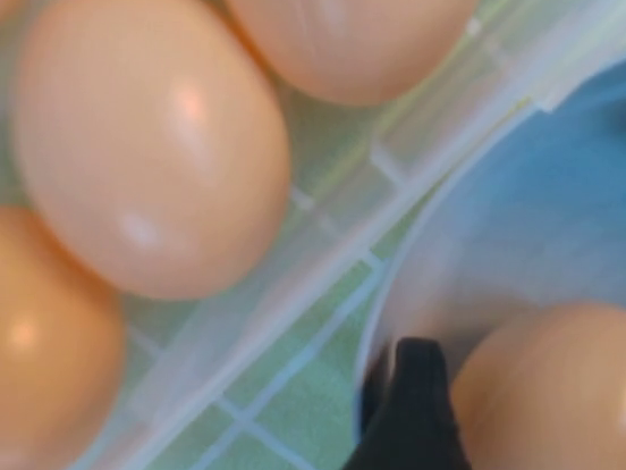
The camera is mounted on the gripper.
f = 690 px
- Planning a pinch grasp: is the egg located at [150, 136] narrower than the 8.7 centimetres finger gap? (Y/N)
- Y
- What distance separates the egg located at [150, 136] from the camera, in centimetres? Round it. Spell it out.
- eleven centimetres
